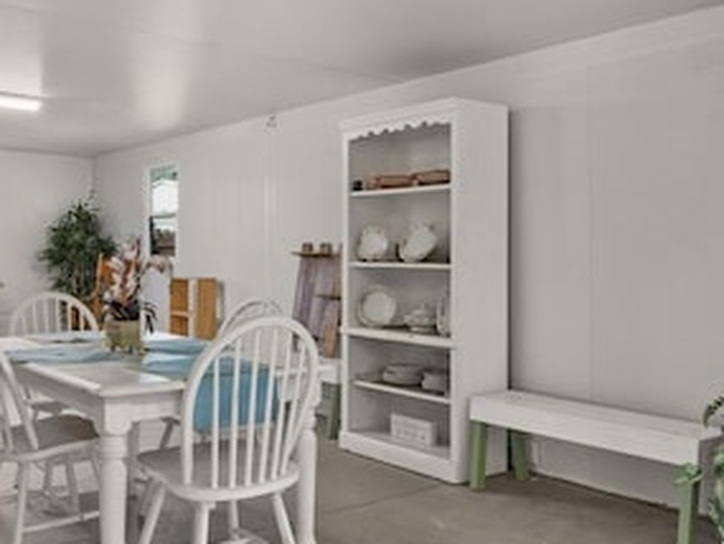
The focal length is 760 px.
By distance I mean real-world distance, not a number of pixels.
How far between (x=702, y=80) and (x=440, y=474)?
2353 millimetres

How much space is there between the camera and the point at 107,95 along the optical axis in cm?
515

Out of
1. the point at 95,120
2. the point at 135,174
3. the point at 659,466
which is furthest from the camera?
the point at 135,174

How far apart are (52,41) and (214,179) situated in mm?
2918

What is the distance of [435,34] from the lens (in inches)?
160

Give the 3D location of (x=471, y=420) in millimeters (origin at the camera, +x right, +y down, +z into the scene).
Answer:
(546, 788, 4237)

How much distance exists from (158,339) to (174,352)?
1.31 ft

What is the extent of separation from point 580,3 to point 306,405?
229 centimetres

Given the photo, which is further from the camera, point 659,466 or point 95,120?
point 95,120

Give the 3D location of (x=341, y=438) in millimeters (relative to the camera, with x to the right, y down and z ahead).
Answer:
(-158, 1049, 4870)

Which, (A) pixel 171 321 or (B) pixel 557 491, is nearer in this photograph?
(B) pixel 557 491

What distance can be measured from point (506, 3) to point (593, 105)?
0.90 metres

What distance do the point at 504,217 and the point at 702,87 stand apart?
1.15 metres

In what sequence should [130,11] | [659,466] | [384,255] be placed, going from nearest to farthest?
[130,11], [659,466], [384,255]

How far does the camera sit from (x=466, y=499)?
13.1 ft

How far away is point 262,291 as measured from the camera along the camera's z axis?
20.4 ft

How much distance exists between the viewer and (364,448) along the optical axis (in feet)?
15.5

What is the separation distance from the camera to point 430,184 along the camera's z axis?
4.50m

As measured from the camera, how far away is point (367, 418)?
4.98 meters

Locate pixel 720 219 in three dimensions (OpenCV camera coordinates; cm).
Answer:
(160, -25, 384)

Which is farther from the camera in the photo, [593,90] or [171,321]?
[171,321]

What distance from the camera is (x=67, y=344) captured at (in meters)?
3.44

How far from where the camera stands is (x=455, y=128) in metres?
4.25
